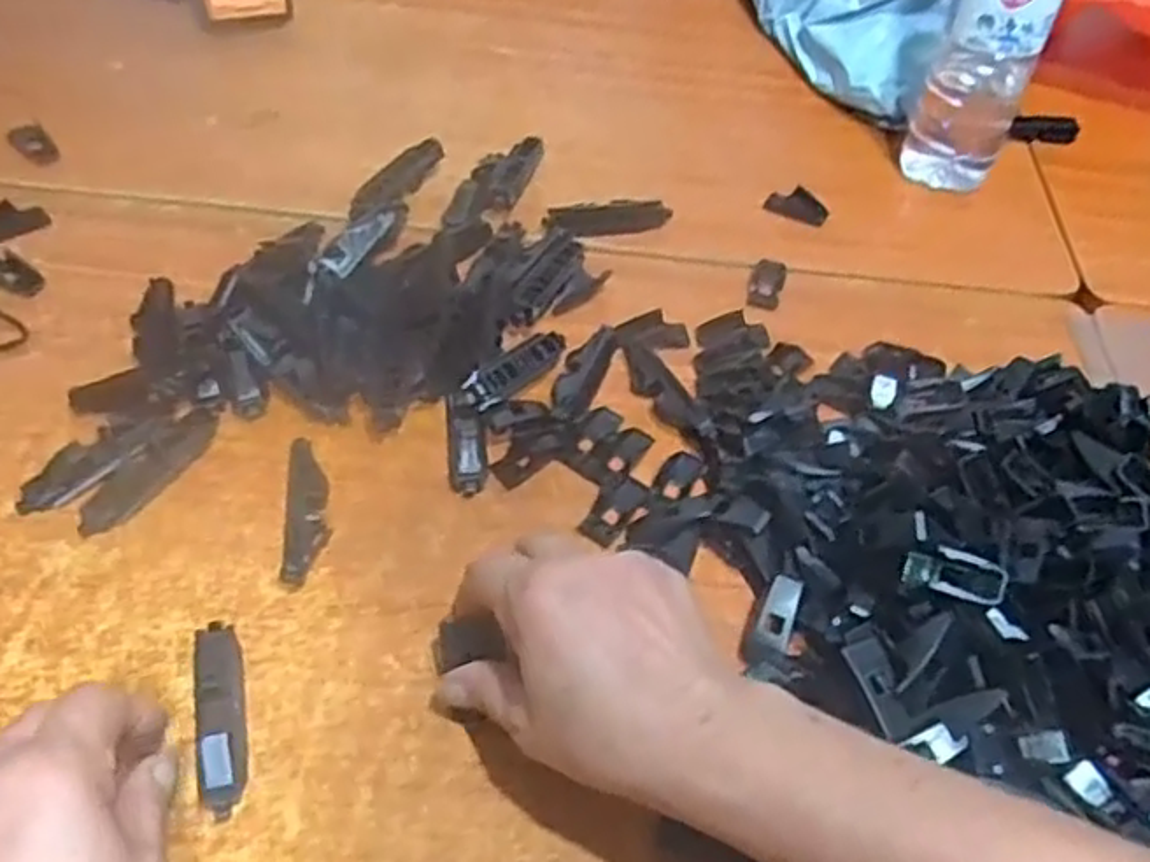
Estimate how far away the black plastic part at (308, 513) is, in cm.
47.4
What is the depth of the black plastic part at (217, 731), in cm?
40.8
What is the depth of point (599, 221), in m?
0.62
